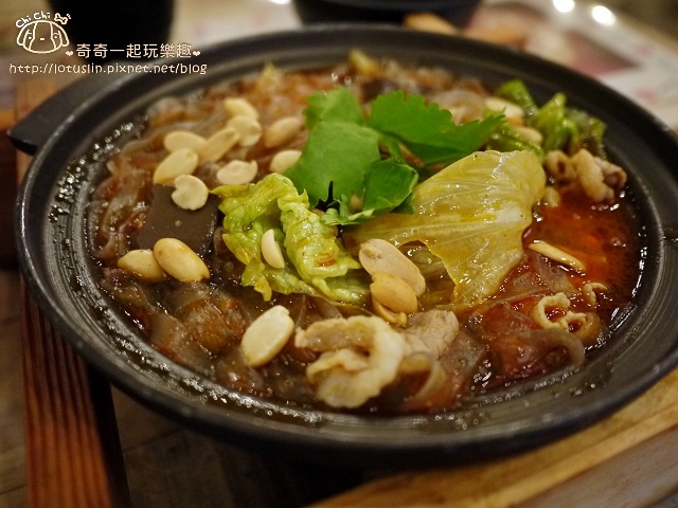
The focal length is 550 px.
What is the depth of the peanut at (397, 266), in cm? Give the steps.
Edge pixels: (358, 252), (425, 280)
Actual size ~ 1.7 cm
Apparent size = sqrt((425 - 358)**2 + (280 - 252)**2) = 73 px
Distance from the camera = focal length * actual size / apparent size = 550 * 1.7 / 73 = 12.8 cm
